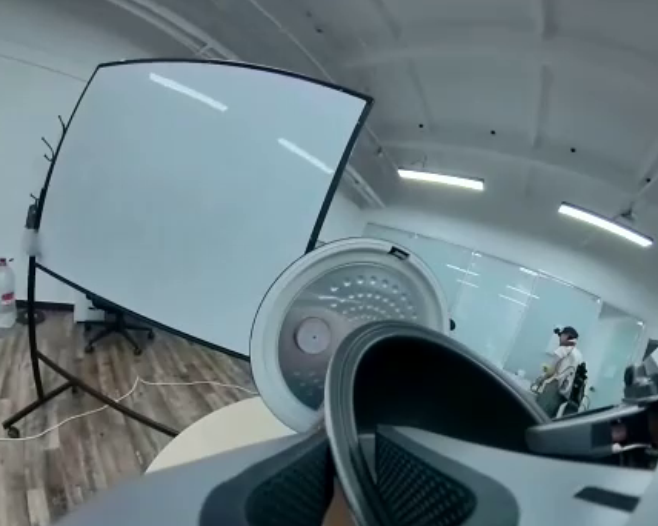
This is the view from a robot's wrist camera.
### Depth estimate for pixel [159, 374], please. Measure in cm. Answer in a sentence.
Pixel [159, 374] sits 144.3 cm from the camera.

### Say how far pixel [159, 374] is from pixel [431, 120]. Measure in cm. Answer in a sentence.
The distance from pixel [159, 374] to pixel [431, 120] is 438.4 cm.

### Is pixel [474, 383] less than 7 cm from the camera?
no

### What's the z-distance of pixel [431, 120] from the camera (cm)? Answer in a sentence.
From the viewpoint of this photo, pixel [431, 120] is 311.7 cm away.

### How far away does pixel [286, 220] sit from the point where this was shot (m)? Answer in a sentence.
From the lens, pixel [286, 220] is about 0.655 m away.

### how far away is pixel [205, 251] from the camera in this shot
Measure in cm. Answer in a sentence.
Pixel [205, 251] has a depth from the camera of 64.8 cm.

